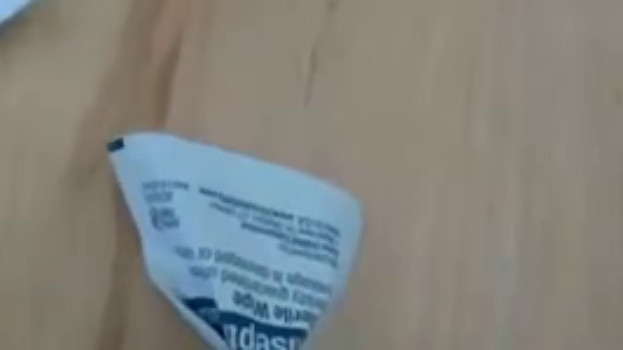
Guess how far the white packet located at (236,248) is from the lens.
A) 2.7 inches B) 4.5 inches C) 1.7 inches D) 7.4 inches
B
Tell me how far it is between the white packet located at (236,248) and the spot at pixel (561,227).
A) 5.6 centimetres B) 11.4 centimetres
A
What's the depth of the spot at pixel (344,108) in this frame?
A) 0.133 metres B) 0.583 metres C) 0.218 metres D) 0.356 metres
A
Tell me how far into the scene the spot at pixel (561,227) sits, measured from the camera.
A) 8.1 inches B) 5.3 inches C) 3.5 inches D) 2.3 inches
B
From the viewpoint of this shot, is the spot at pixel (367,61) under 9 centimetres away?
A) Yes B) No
B
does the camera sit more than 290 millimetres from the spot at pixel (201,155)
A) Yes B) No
B
